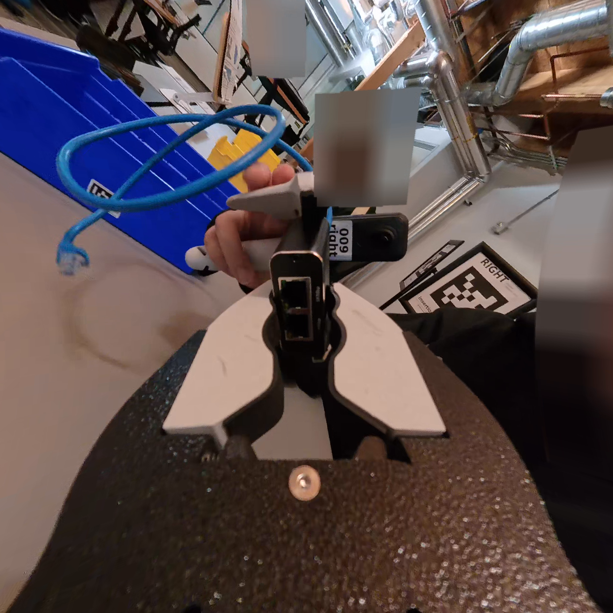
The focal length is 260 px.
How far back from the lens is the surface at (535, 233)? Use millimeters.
It's 2761 mm away.
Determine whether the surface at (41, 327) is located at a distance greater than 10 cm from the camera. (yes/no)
Yes
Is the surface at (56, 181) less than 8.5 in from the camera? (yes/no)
No
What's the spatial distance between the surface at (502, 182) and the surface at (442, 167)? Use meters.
My estimate is 0.796 m.
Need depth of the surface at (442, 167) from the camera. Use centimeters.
Maybe 372.4 cm.
